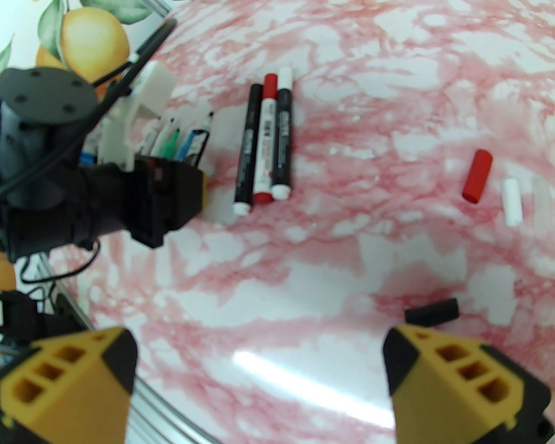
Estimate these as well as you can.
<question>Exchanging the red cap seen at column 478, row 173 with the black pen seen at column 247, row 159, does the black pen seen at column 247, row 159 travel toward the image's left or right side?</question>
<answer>right</answer>
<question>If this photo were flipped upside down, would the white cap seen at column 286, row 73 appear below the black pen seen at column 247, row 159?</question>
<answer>yes</answer>
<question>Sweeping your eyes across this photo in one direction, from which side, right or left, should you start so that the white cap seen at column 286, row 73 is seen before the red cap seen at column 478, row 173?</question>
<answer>left</answer>
